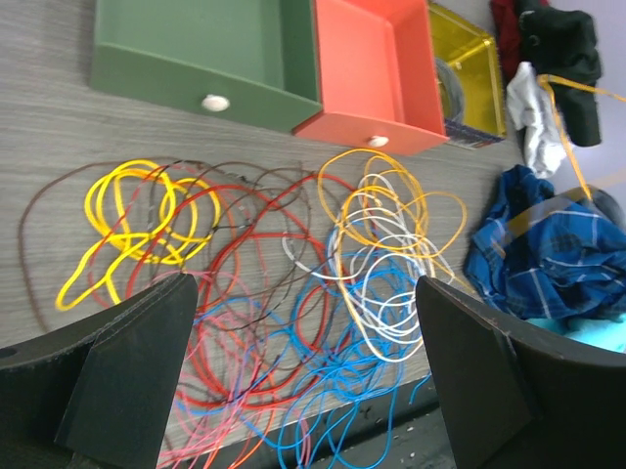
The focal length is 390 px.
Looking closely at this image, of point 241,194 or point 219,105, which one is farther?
point 241,194

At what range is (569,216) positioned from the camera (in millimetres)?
547

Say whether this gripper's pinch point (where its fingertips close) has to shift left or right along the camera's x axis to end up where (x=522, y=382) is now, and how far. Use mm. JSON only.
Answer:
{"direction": "right", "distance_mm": 45}

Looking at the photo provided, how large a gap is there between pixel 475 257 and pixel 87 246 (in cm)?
47.8

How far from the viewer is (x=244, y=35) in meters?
0.389

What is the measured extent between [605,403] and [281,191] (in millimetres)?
348

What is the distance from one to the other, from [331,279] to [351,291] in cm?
2.7

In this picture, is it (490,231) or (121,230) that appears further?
(490,231)

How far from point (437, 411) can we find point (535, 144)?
0.498m

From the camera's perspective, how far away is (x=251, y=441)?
0.335 m

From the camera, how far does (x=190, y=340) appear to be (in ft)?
1.030

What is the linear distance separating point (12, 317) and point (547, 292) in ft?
1.965

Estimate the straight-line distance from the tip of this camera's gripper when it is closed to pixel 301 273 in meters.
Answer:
0.239

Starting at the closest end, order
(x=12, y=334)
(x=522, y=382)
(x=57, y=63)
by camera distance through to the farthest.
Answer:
(x=522, y=382), (x=12, y=334), (x=57, y=63)

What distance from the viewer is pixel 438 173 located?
547 millimetres

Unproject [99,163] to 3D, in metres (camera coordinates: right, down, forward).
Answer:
(-0.166, -0.056, 0.294)

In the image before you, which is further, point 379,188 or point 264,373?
point 379,188

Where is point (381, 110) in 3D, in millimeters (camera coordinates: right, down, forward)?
(88, -163, 495)

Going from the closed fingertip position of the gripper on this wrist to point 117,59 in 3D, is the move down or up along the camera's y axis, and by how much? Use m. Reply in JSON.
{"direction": "up", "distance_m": 0.141}

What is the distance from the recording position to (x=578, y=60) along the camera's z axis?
58.2 centimetres

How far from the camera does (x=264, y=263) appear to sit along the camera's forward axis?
14.37 inches

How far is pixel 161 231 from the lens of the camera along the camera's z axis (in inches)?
11.49

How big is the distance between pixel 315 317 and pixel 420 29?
387mm

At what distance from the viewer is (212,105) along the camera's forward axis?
319 mm

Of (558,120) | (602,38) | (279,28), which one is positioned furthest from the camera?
(602,38)

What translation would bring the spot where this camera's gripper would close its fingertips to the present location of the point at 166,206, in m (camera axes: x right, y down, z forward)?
(-0.119, -0.043, 0.169)

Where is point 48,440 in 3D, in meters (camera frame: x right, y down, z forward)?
(-0.047, 0.036, 0.067)
